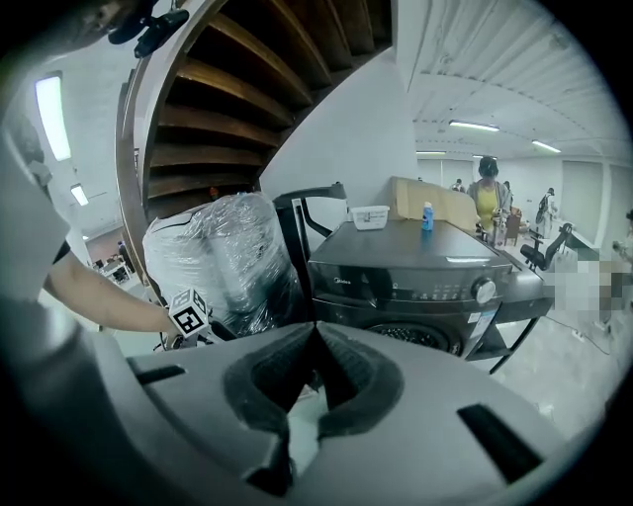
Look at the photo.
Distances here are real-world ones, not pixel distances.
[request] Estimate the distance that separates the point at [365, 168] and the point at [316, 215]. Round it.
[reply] about 30 inches
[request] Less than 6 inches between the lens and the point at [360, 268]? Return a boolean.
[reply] false
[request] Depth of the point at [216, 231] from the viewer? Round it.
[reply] about 17 inches
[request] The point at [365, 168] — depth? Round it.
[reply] about 51 inches
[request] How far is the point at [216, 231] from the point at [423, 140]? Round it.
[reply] about 237 inches
